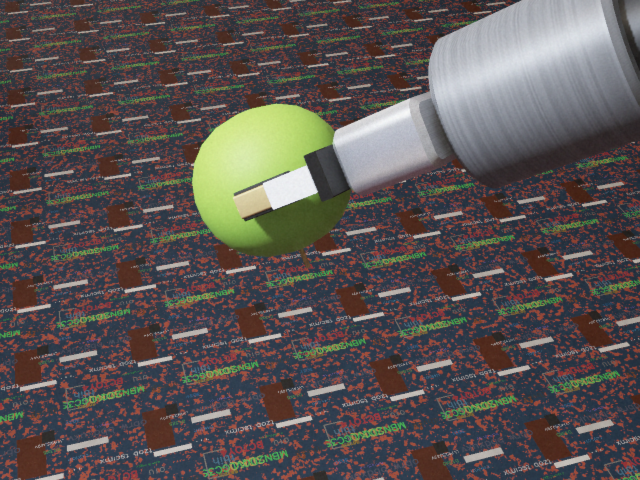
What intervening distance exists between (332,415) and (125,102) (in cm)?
132.5

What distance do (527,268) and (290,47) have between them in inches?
49.57

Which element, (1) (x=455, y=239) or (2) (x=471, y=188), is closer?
(1) (x=455, y=239)

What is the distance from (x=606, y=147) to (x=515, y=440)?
133.1 centimetres

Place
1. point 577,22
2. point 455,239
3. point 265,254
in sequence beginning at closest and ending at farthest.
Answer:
point 577,22
point 265,254
point 455,239

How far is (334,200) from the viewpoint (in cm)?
38.5

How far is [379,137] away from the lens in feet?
1.057

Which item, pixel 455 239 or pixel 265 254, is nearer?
pixel 265 254

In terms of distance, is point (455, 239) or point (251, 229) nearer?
point (251, 229)

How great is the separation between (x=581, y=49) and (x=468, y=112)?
1.82 inches

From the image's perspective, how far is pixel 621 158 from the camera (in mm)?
2298

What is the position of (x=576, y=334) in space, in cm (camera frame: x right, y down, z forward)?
(53.7, 19.8, 177.3)

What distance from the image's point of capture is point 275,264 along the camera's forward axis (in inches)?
76.52

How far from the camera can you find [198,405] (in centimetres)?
161.8

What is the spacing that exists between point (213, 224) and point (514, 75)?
0.155m

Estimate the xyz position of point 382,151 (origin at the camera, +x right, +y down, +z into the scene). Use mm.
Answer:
(24, -34, 323)

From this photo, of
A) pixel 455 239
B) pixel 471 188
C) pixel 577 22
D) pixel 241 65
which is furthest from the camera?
pixel 241 65

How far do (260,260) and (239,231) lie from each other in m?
1.578

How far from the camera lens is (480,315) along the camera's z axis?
1816 millimetres

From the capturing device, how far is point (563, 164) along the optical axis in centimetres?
32.8

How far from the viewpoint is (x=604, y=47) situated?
0.287 m

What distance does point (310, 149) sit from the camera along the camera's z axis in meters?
0.375

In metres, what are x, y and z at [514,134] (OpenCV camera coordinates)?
(0.072, -0.039, 0.313)
